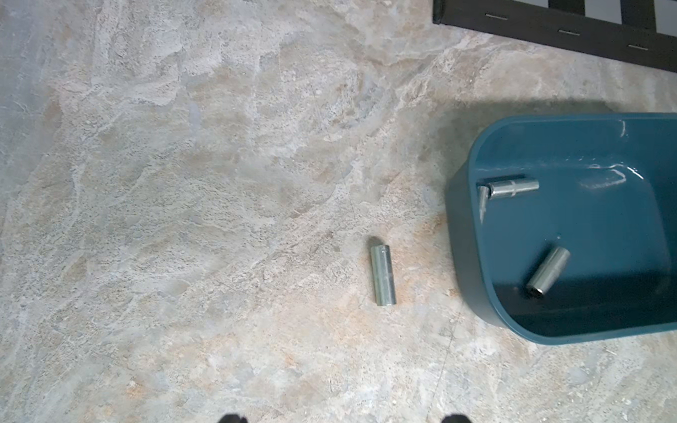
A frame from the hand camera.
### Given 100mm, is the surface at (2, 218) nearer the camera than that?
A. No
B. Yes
A.

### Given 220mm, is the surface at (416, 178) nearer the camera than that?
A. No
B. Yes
A.

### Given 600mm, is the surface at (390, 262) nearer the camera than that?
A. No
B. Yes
B.

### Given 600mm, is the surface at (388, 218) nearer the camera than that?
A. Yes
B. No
A.

